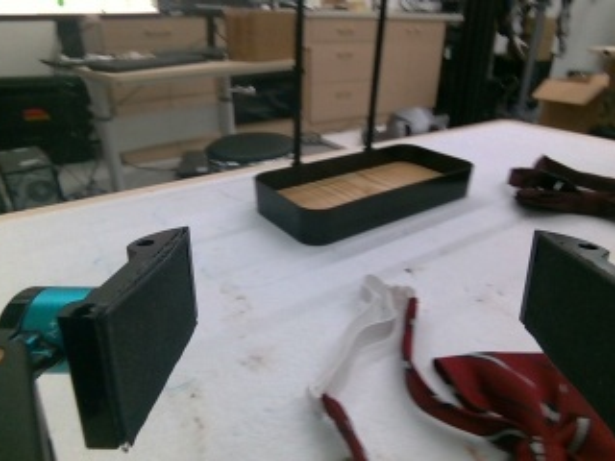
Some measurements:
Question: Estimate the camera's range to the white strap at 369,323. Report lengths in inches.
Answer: 8.8

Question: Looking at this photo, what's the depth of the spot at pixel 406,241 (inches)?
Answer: 12.6

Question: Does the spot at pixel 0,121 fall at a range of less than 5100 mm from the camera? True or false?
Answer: True

